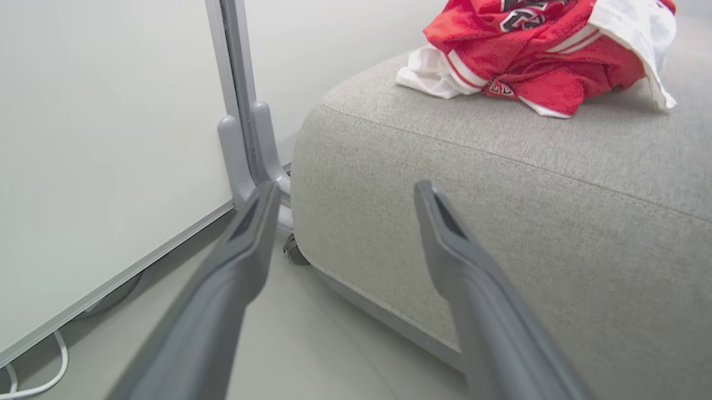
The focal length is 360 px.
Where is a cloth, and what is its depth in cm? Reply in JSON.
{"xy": [527, 51], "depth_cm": 30.4}
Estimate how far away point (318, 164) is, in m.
0.412
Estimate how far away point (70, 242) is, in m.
0.455
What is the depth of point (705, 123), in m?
0.282
